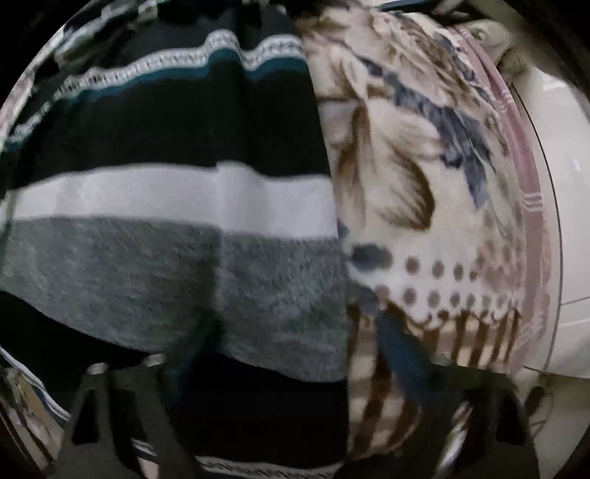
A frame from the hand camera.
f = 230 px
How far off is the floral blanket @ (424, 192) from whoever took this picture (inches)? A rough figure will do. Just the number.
5
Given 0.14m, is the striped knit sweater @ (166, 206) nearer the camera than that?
Yes.
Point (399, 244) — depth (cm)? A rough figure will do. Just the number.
12
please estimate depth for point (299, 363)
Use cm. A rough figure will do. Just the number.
11
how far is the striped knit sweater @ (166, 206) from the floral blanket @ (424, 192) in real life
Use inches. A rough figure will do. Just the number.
6
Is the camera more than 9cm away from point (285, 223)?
Yes.
